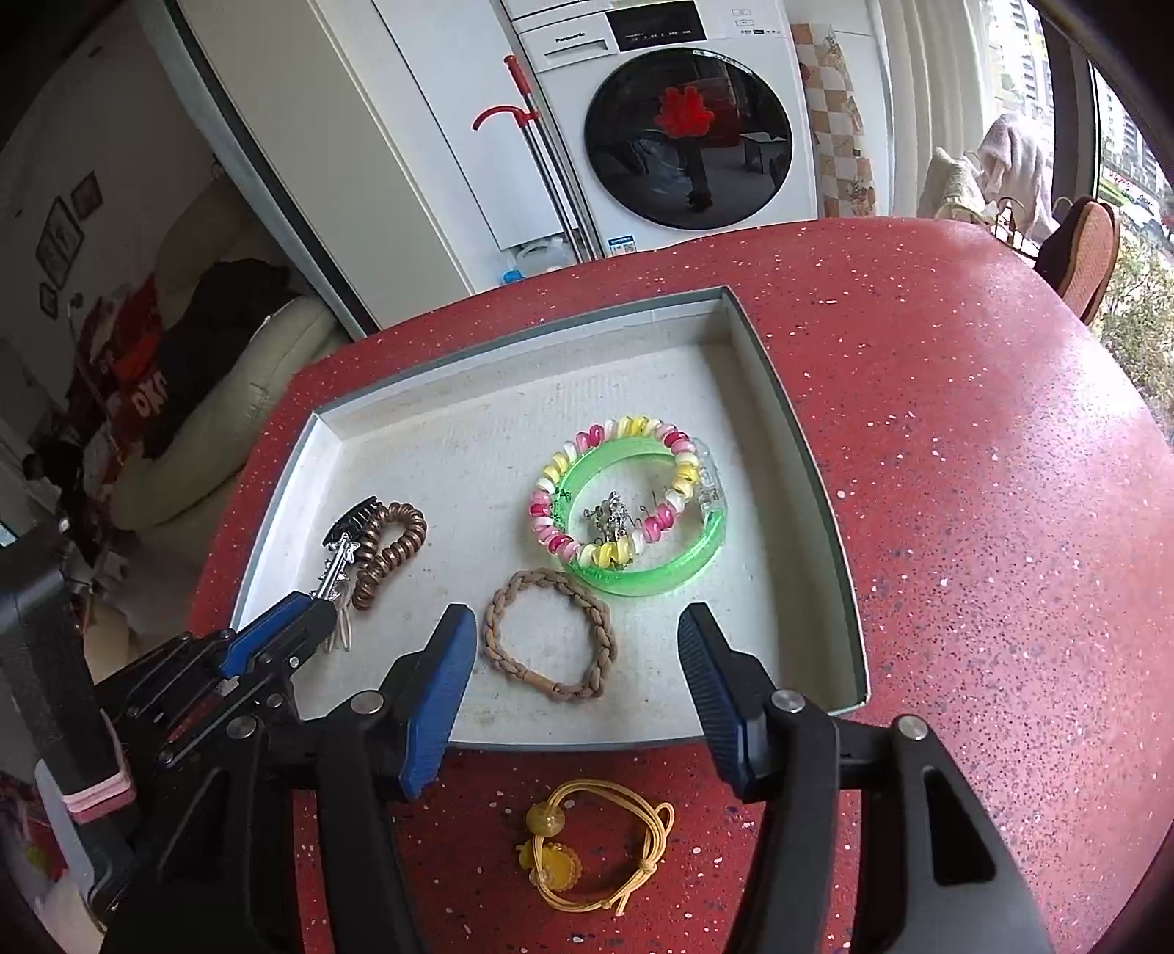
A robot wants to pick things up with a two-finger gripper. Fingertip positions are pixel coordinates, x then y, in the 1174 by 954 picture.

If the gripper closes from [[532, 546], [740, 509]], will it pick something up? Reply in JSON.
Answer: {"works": true}

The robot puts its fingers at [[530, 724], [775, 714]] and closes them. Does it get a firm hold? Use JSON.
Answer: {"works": false, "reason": "misses"}

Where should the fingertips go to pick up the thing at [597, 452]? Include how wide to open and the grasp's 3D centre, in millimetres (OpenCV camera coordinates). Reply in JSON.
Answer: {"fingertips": [[531, 537], [743, 517]], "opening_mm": 90, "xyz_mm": [23, 11, 183]}

